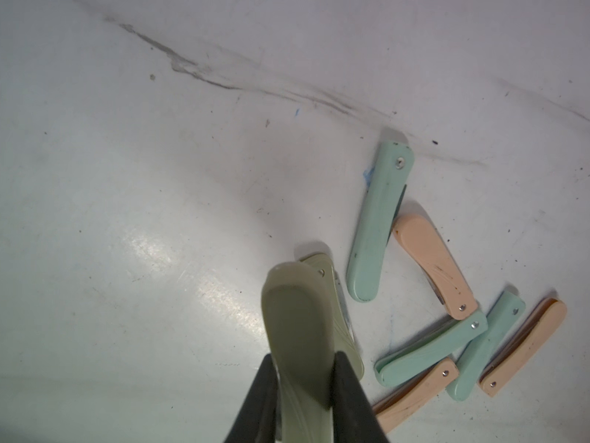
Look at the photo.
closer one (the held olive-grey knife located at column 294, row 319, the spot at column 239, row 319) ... The held olive-grey knife located at column 294, row 319
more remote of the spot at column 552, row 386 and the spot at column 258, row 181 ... The spot at column 552, row 386
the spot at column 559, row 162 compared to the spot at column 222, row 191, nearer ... The spot at column 222, row 191
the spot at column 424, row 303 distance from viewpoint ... 18.8 cm
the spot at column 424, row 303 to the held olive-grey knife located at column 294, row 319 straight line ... 14.9 cm
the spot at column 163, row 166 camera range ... 12.6 cm
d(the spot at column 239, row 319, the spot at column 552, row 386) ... 33.0 cm
